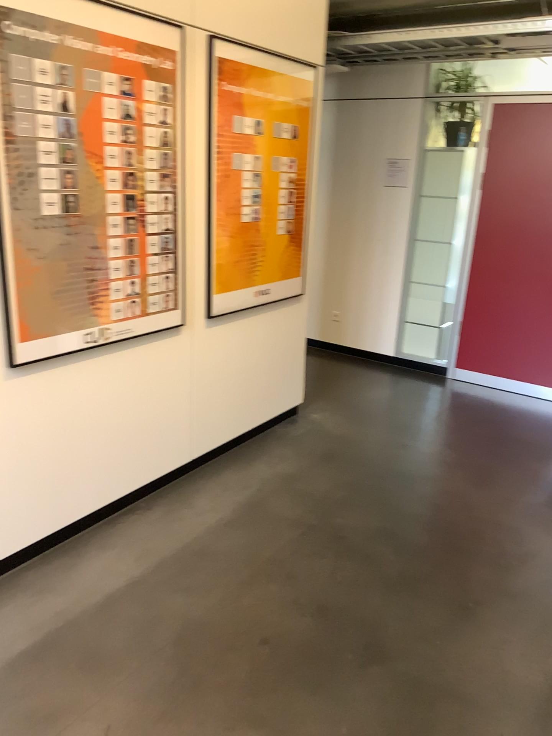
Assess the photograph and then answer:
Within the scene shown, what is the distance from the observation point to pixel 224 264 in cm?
322

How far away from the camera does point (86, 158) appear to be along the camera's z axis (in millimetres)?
2320

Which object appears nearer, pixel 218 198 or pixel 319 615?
pixel 319 615

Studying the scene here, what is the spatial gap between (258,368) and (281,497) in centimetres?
90

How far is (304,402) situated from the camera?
14.3ft

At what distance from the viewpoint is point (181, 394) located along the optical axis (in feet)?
10.3

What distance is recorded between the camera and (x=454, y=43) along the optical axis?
11.3 feet

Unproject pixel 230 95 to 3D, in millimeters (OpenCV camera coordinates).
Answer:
(-216, -1278, 2953)

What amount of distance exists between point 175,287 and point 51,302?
712 mm

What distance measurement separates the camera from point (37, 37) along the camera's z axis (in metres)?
2.07

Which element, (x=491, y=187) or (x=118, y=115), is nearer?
(x=118, y=115)

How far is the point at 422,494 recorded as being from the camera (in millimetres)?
3203

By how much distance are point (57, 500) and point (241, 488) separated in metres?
0.95

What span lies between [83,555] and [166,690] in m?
0.81

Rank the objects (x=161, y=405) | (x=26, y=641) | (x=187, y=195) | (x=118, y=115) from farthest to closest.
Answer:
(x=161, y=405) → (x=187, y=195) → (x=118, y=115) → (x=26, y=641)

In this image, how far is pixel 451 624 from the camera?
2.27 meters

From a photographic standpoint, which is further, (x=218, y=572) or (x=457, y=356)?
(x=457, y=356)

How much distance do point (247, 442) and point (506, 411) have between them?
1.94 meters

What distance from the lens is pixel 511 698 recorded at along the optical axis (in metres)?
1.96

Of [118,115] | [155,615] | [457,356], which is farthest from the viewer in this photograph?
[457,356]

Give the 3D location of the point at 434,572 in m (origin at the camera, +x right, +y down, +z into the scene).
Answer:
(0.67, 0.89, 2.57)

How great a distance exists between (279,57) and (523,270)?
2.42 m

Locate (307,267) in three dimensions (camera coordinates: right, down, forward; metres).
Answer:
(0.27, -0.75, 5.00)
